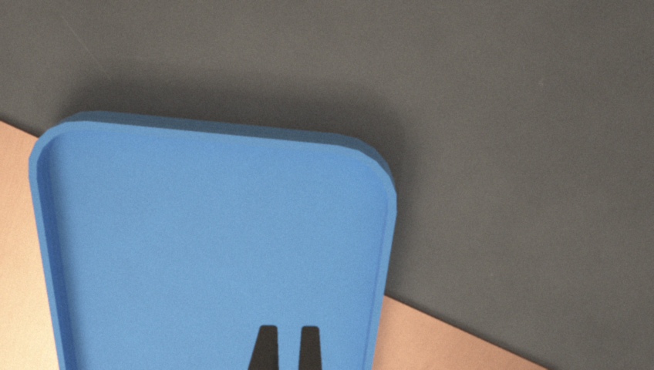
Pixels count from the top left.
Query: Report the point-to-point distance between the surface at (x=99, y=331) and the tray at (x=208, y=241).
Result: 85 millimetres
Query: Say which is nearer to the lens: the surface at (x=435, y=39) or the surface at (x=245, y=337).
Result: The surface at (x=435, y=39)
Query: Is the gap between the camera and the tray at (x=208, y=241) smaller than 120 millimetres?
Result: Nope
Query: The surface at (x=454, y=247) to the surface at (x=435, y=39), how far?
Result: 99 millimetres
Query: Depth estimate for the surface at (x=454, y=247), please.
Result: 267 millimetres
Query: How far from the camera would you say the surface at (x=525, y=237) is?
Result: 263 millimetres
